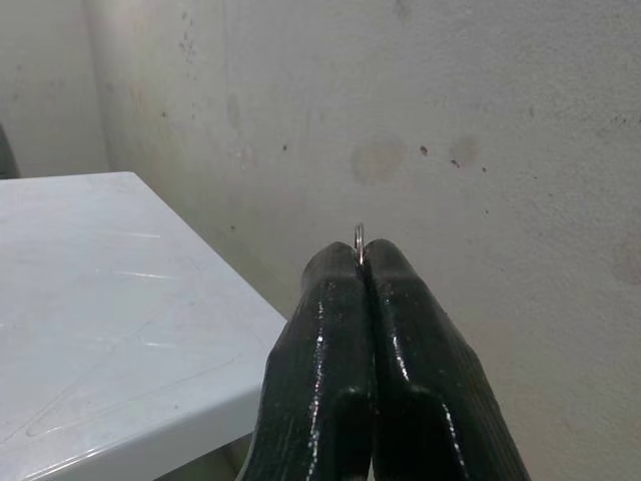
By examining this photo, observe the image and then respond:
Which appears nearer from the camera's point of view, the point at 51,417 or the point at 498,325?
the point at 51,417

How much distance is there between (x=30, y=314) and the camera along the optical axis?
14.64 inches

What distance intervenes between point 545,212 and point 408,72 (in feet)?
0.57

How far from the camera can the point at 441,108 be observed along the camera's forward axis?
34.5 cm

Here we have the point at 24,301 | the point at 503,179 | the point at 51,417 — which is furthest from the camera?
the point at 24,301

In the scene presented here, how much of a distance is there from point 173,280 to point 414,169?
0.905 ft

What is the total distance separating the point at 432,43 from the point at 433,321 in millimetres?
335

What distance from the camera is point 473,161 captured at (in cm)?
32.6

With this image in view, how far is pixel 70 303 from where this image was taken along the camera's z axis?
1.282 feet

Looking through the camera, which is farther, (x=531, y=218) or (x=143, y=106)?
(x=143, y=106)

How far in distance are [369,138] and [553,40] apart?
7.54 inches

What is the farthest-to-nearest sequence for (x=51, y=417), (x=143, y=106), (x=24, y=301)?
(x=143, y=106), (x=24, y=301), (x=51, y=417)

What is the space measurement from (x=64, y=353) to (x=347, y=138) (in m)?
0.34

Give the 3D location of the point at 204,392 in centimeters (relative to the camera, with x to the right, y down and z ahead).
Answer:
(-8.3, 11.4, 29.3)

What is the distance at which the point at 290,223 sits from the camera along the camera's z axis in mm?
596

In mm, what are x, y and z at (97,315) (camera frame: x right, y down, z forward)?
(-204, 74, 374)

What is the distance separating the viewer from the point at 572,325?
28.4 cm

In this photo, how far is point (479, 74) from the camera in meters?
0.31

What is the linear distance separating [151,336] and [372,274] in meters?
0.32

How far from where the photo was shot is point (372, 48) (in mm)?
402

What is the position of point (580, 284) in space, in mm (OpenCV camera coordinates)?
(176, 34, 274)

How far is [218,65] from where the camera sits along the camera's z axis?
0.71 m
